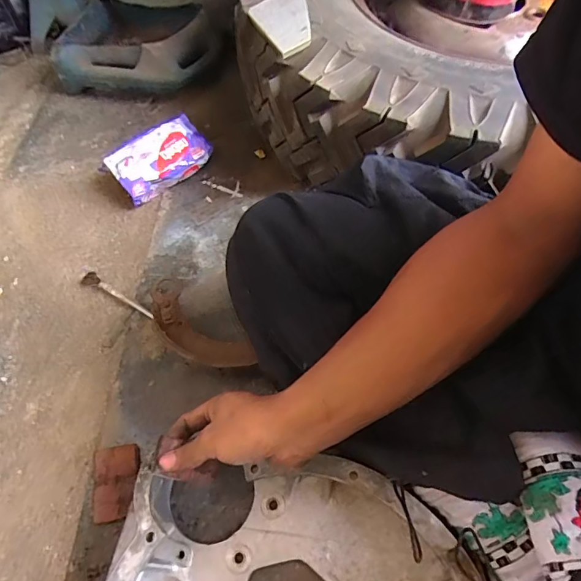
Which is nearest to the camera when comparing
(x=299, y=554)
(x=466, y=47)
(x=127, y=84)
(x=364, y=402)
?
(x=364, y=402)

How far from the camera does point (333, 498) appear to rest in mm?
464

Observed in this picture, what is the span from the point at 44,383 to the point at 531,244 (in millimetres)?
566

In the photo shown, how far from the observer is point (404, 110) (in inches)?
19.24

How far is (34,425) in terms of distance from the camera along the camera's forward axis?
533 millimetres

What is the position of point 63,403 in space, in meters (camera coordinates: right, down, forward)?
(-0.285, 0.142, 0.545)

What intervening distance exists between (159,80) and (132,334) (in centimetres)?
48.1

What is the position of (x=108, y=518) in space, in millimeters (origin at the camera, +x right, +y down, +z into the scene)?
(-199, 250, 475)

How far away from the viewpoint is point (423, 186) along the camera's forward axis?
44.7cm

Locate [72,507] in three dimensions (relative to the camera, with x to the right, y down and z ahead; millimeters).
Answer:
(-245, 243, 487)

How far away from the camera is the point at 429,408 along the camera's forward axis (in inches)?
15.49

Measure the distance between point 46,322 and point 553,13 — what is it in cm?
63.8

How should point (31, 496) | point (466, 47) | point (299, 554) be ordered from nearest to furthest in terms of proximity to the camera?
point (299, 554) < point (31, 496) < point (466, 47)

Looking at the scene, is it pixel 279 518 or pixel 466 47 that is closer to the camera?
pixel 279 518

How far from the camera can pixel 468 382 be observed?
39.6 centimetres

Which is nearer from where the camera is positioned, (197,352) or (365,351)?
(365,351)

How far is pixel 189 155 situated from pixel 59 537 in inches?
21.28

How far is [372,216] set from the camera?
42.3 centimetres

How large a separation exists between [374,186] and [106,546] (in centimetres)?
46.7

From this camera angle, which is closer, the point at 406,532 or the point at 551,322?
the point at 551,322

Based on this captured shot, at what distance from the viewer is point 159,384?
1.805 ft

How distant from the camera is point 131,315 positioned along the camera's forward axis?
60.3cm

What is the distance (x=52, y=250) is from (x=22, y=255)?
0.043 meters
